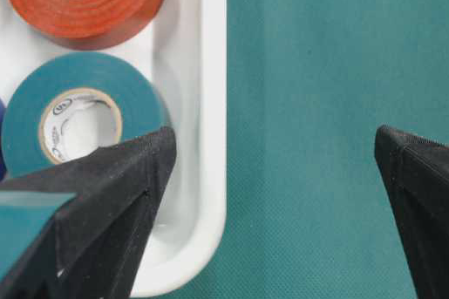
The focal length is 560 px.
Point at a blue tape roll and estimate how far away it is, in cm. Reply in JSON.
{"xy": [75, 80], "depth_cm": 24.6}
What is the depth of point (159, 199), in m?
0.153
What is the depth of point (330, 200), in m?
0.246
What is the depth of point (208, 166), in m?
0.213
